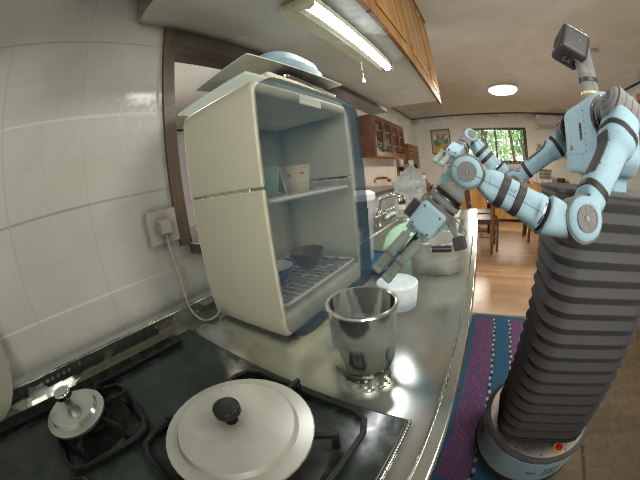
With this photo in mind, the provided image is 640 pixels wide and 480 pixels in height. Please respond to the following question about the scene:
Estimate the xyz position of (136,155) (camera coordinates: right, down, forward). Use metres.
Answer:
(-0.432, -0.199, 0.501)

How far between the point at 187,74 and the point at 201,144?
233.5 centimetres

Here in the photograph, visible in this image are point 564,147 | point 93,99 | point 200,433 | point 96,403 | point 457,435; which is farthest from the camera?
point 457,435

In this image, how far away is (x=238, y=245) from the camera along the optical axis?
20.02 inches

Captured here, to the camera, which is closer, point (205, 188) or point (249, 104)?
point (249, 104)

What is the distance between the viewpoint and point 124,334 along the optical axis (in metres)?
0.462

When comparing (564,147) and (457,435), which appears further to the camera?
(457,435)

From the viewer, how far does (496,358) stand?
1306mm

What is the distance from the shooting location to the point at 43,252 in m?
0.327

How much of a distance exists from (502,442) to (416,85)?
1.771m

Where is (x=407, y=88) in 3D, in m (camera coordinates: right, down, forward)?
(0.525, -0.908, 1.357)

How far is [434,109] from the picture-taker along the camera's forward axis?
4.664 meters

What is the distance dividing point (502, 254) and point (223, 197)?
3.643 metres

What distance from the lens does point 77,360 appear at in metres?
0.352

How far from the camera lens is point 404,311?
563 mm

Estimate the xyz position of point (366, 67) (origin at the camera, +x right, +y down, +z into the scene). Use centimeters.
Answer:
(19.5, -72.3, 94.2)

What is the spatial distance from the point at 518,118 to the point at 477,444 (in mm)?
6213

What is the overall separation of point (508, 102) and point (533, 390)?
5.175m

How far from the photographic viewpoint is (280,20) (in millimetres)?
593

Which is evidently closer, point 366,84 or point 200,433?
point 200,433

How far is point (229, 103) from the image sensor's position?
0.429 metres

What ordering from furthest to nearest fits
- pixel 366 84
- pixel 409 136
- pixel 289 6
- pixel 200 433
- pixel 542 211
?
pixel 409 136, pixel 366 84, pixel 289 6, pixel 542 211, pixel 200 433

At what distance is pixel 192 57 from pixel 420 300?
99.3cm
